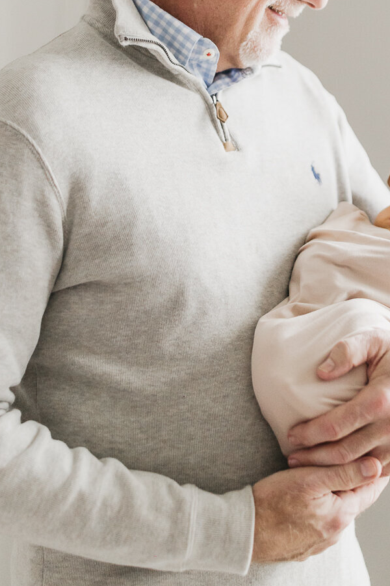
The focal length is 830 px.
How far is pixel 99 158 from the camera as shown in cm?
93

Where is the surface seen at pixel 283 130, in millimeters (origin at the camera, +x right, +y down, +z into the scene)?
(125, -229, 1167)

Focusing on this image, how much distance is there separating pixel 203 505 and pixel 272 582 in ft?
0.59

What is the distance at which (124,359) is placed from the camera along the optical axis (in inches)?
38.5

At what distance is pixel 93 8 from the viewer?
1.05m

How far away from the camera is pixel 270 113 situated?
1.17m

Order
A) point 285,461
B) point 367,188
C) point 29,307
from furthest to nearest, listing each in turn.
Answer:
point 367,188 → point 285,461 → point 29,307

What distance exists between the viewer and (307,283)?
1033 millimetres

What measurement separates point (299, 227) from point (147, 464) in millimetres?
370

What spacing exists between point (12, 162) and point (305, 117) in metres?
0.52

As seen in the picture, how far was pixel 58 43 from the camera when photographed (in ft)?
3.35

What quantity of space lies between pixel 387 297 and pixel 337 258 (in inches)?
3.0

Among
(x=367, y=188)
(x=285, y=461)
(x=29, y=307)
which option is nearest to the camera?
(x=29, y=307)

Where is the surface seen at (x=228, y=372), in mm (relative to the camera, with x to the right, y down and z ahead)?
(40, 95, 1008)

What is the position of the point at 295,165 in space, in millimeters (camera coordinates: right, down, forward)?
(139, -176, 1149)

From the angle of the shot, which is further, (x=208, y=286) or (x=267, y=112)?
(x=267, y=112)

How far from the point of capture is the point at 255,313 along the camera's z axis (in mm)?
1035

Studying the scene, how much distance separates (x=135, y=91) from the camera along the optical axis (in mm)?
1004

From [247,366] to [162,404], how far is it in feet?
0.37

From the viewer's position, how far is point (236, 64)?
1.13 meters

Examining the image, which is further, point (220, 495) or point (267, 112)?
point (267, 112)

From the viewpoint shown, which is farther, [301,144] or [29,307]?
[301,144]

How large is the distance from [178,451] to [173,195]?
0.30 meters
